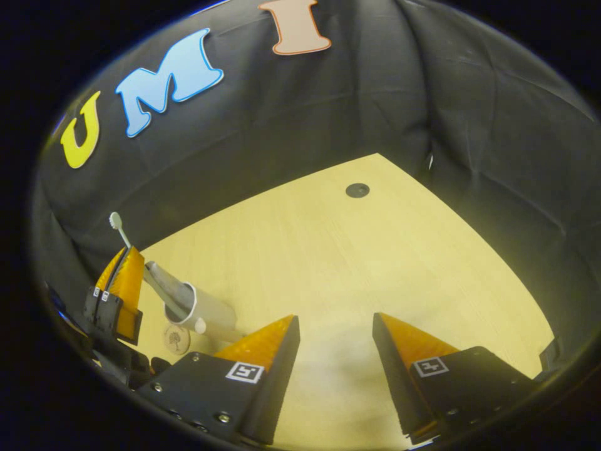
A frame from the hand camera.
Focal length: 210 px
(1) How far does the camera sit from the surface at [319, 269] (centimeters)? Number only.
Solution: 33.9
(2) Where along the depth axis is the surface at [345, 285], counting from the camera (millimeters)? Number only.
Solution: 301
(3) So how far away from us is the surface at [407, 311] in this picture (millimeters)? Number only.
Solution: 235
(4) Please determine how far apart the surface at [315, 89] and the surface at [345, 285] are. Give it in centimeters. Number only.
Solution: 56.6
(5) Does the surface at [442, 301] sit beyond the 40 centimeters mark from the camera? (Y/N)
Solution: N
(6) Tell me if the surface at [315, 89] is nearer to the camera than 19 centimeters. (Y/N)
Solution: N
